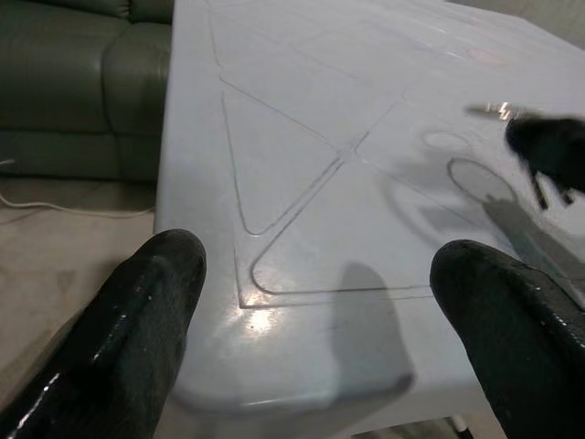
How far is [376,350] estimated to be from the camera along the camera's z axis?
0.385 feet

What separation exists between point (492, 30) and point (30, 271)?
3.602ft

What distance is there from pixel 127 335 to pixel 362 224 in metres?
0.122

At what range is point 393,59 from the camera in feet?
1.272

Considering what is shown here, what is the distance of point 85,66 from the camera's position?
83.7cm

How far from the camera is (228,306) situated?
11.9cm

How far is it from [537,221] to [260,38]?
27.7 centimetres

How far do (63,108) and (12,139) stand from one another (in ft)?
0.530

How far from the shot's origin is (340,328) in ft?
0.398

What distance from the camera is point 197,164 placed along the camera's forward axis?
0.174 meters

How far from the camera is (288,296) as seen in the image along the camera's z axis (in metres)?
0.127

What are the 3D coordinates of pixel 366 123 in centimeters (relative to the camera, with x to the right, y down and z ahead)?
(4.7, -6.4, 25.0)

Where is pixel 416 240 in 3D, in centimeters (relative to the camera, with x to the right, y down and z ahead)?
(5.4, 0.9, 16.6)

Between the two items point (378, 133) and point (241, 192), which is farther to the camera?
point (378, 133)

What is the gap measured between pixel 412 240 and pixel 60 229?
1019 mm

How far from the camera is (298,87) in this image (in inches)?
10.73

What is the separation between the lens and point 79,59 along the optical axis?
2.748 feet

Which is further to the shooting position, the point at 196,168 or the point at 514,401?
the point at 196,168

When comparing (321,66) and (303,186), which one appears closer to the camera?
(303,186)

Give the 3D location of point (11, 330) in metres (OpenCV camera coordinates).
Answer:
(-0.612, 0.239, 0.792)

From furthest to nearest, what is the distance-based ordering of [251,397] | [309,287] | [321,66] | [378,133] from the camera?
1. [321,66]
2. [378,133]
3. [309,287]
4. [251,397]

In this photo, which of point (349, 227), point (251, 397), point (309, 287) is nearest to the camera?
point (251, 397)

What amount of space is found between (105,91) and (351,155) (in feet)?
2.737
